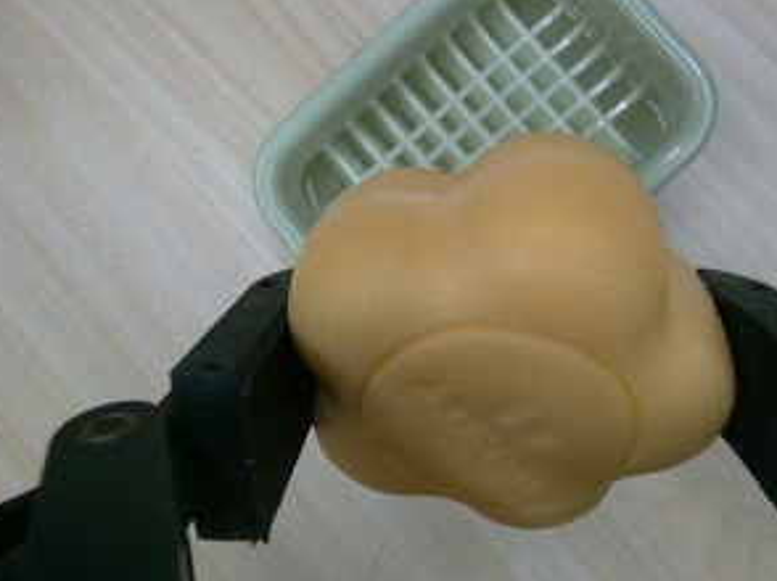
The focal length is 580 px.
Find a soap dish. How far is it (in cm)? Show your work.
Position in the image: (532, 46)
Opposite edges: (288, 117), (687, 50)
Size in the image = sqrt((687 - 288)^2 + (117 - 50)^2) = 405 px
Physical size ≈ 11.4 cm
Distance = focal length * physical size / size in the image = 580 * 11.4 / 405 = 16.3 cm
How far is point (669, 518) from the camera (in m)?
0.188
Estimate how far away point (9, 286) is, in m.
0.211
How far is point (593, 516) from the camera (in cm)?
19.0
